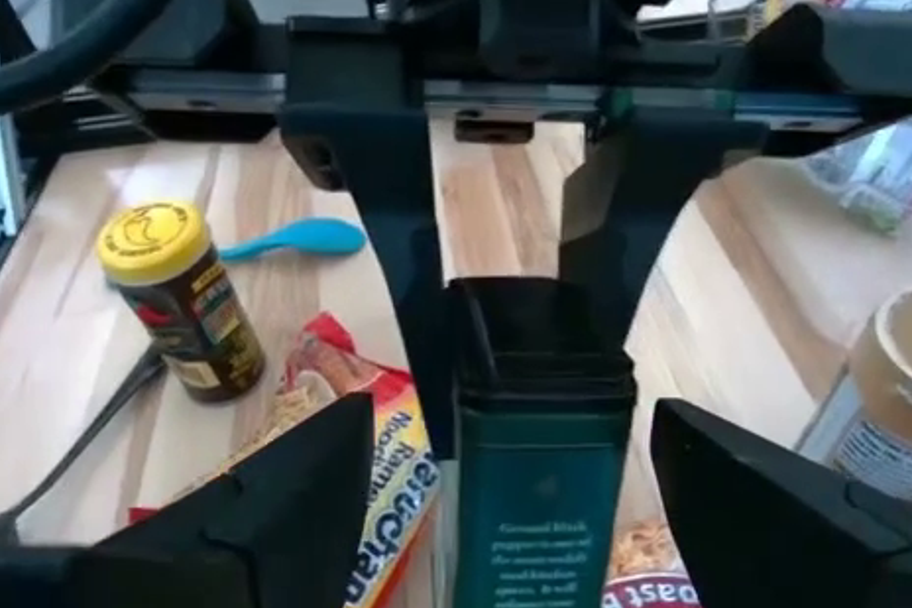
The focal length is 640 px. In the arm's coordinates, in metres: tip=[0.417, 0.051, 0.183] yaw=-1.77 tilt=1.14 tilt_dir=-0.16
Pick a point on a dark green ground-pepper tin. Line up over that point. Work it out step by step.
Dark green ground-pepper tin: at (537, 530)
Where the gripper would land: (518, 421)
Error right in the image ≈ 0.003 m
Error up in the image ≈ -0.013 m
Image right, in the arm's axes = (cos(yaw), sin(yaw)) = (cos(-1.77), sin(-1.77)) = (-0.198, -0.980)
Image up, in the arm's axes = (-sin(yaw), cos(yaw)) = (0.980, -0.198)
Move = error right · image right + error up · image up = 0.003 · (-0.198, -0.980) + (-0.013) · (0.980, -0.198) = (-0.013, 0.000) m
Target = tip + move = (0.417, 0.051) + (-0.013, 0.000) = (0.404, 0.051) m
Length of the move = √((-0.013)² + 0.000²) = 0.013 m
Already lined up (within 0.02 m)? 0.013 < 0.02, so yes
